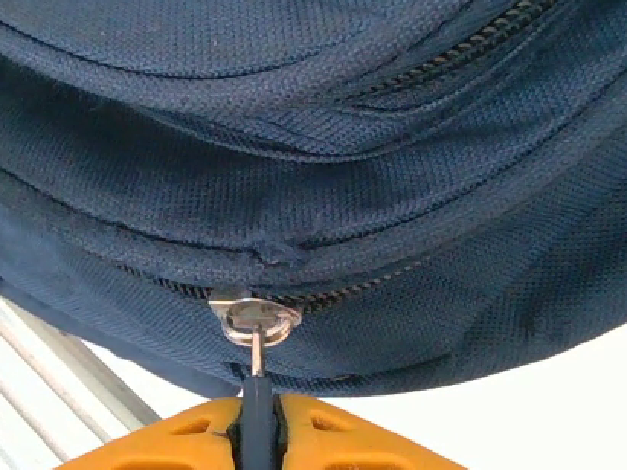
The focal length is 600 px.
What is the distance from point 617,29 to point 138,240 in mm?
70

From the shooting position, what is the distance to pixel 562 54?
0.081 m

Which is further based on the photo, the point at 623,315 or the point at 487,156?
the point at 623,315

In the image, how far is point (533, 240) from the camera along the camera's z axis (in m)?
0.100

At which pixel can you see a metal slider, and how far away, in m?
(250, 316), 0.084 m

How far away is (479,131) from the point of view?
0.082m

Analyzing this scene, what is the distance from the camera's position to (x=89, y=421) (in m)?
0.291

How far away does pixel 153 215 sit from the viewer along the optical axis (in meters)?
0.085

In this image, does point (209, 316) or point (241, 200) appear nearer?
point (241, 200)

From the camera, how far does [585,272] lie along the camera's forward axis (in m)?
0.106

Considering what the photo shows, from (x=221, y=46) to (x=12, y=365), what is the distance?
301 mm

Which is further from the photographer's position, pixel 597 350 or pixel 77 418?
pixel 77 418

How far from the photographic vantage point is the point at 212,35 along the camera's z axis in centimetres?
7.6

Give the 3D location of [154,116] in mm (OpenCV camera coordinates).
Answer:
(-25, -18, 91)

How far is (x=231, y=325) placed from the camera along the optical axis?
0.085 metres

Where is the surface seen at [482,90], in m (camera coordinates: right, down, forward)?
(0.022, -0.019, 0.081)
